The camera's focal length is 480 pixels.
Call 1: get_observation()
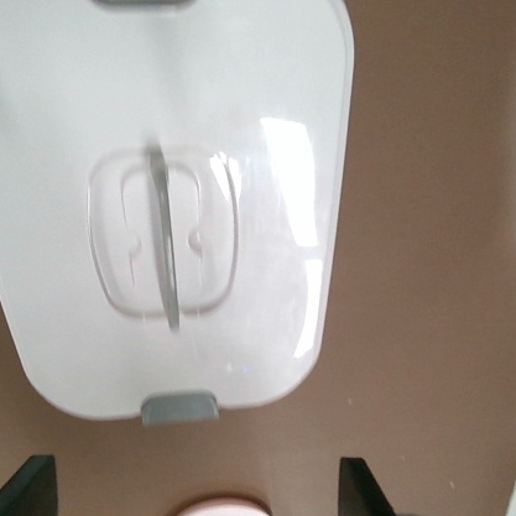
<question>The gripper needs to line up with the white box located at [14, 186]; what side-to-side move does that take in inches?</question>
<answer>left by 4.7 in</answer>
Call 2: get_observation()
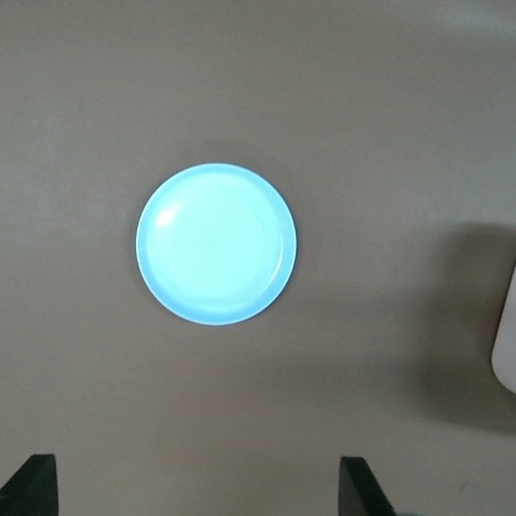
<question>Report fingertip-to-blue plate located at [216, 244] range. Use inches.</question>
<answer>16.8 in</answer>
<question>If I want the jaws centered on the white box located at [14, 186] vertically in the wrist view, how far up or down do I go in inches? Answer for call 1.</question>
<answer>up by 4.8 in</answer>
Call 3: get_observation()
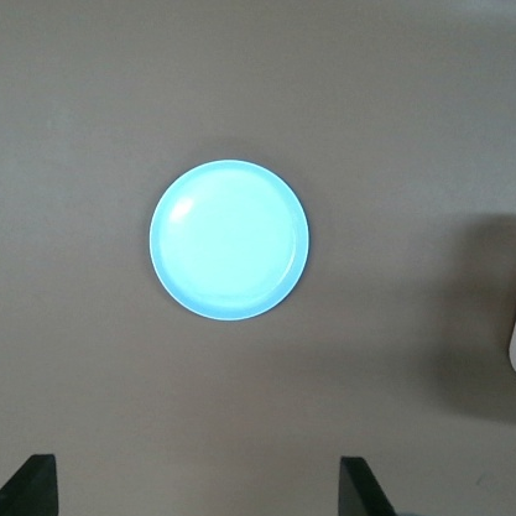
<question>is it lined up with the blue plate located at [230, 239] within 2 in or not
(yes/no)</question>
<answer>no</answer>
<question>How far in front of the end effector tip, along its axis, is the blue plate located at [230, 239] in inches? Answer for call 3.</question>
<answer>16.6 in</answer>
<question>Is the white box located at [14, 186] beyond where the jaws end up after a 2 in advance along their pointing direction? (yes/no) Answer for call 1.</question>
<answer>yes</answer>
